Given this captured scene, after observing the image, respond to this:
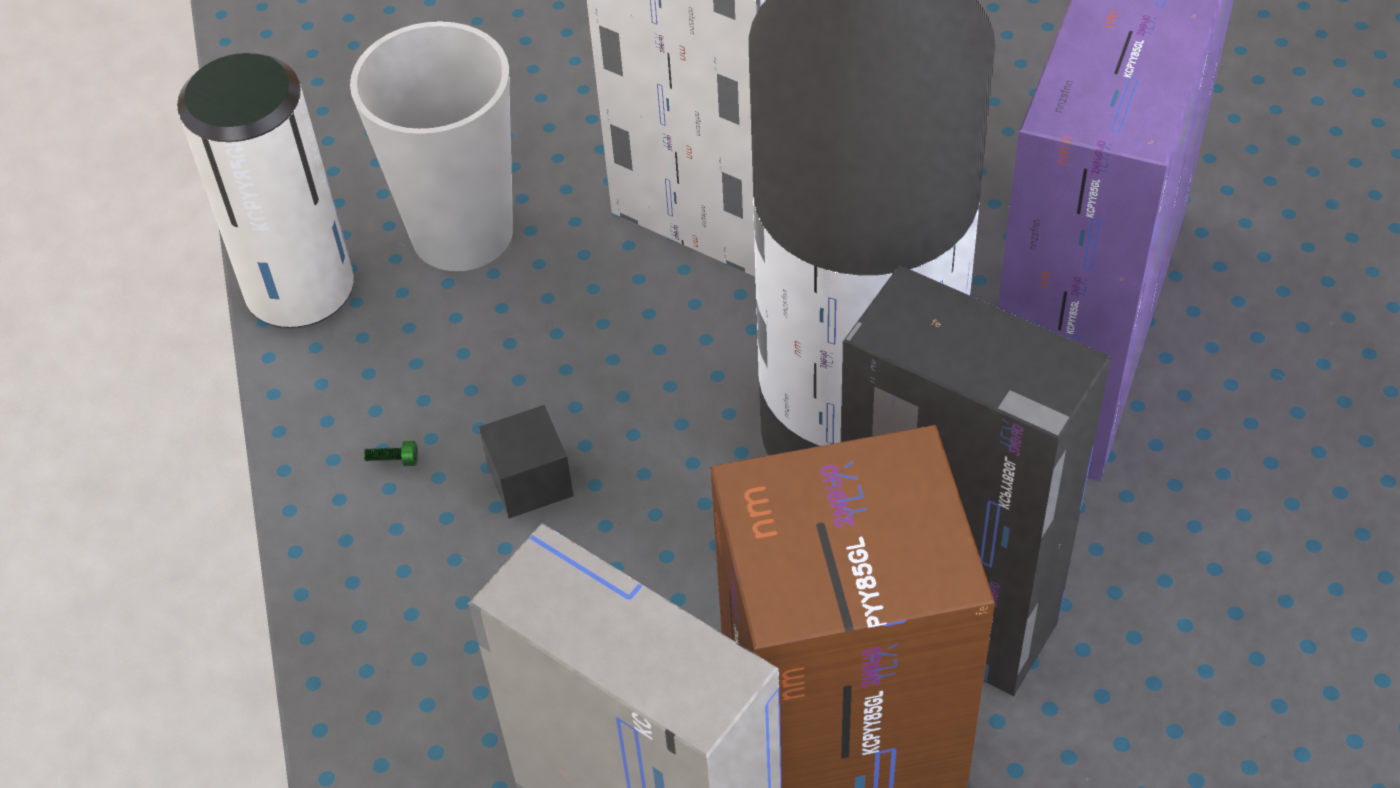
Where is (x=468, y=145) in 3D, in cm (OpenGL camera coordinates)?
(-10.3, 11.1, -88.0)

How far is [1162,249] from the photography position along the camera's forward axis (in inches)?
33.01

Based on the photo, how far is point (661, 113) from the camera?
2.928ft

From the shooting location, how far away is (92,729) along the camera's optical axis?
5.355 feet

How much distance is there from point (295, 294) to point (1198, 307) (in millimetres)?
421

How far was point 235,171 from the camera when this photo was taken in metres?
0.848

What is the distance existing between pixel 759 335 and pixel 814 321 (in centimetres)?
5.8

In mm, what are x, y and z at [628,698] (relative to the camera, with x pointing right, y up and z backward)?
(-22, -93, -603)

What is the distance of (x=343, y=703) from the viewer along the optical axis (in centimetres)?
81.6

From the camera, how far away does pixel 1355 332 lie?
0.910m

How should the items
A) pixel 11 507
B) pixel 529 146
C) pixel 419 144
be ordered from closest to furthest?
1. pixel 419 144
2. pixel 529 146
3. pixel 11 507

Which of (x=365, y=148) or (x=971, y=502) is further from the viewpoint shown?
(x=365, y=148)

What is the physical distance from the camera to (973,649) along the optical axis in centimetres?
63.7

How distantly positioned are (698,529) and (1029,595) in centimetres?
17.3

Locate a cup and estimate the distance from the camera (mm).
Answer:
(450,161), 884 mm

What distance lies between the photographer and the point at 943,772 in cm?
70.6

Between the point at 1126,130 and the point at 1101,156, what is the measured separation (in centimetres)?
1.4

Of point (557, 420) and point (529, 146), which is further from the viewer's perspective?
point (529, 146)
